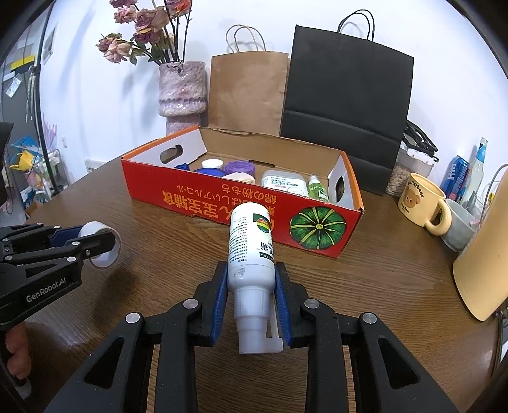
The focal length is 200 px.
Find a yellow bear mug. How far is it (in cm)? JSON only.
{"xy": [418, 207], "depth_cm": 26.6}
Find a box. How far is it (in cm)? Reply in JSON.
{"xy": [304, 222], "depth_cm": 19.3}
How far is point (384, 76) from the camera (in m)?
0.230
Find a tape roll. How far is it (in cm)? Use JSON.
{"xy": [104, 260], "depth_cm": 14.6}
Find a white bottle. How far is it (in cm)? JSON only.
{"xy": [251, 267], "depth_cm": 10.0}
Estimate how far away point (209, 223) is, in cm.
24.4
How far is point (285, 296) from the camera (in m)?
0.083
